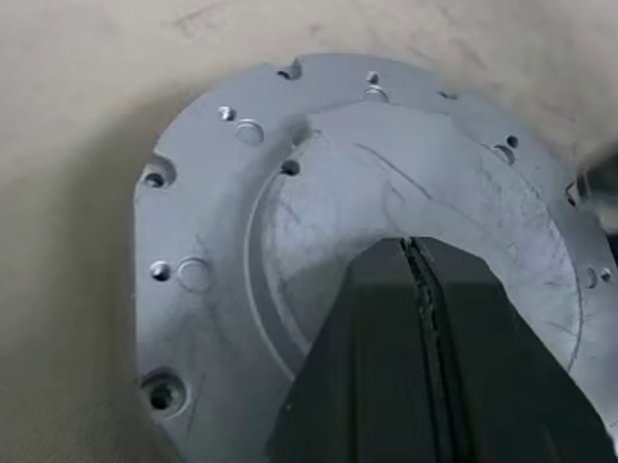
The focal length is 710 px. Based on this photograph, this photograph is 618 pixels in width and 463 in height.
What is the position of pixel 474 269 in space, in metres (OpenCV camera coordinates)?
(0.019, 0.004, 0.081)

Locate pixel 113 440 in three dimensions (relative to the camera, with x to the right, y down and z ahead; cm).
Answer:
(-3.2, 3.4, 11.7)

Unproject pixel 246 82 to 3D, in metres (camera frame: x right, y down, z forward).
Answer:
(-0.011, -0.026, 0.123)

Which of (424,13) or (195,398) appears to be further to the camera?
(424,13)

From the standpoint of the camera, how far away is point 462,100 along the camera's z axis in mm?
134

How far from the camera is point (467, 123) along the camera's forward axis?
13.1 centimetres

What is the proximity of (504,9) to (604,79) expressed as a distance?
3.9 cm

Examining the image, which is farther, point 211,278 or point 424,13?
point 424,13

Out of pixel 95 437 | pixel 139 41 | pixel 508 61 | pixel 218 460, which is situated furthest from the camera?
pixel 508 61

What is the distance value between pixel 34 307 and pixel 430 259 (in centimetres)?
7.1

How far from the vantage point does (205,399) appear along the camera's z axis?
92 mm

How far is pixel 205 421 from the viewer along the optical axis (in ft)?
0.30

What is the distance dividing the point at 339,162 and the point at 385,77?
2.7 cm

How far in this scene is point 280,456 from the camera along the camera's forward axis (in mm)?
65

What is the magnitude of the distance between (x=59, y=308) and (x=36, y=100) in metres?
0.04

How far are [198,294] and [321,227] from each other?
2.2cm

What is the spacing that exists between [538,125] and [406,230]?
9.7 cm

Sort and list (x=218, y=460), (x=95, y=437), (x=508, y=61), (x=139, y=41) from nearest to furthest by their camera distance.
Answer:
(x=218, y=460) < (x=95, y=437) < (x=139, y=41) < (x=508, y=61)

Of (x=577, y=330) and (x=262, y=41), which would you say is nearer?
(x=577, y=330)

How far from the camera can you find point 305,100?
124 millimetres

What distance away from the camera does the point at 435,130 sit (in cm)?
12.5

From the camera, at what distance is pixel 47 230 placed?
0.422 feet

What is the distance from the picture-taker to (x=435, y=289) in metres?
0.08
